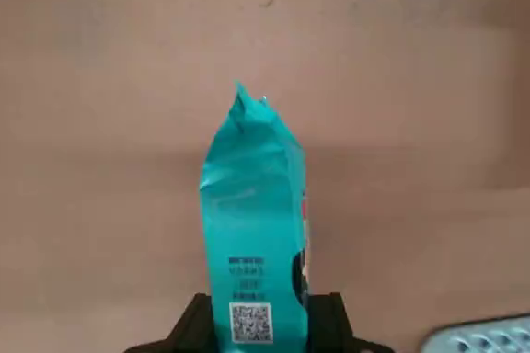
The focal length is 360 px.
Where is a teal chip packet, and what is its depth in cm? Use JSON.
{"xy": [254, 175], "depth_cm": 9.9}
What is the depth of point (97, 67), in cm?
23.6
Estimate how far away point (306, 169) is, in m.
0.273
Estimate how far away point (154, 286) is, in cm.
28.1
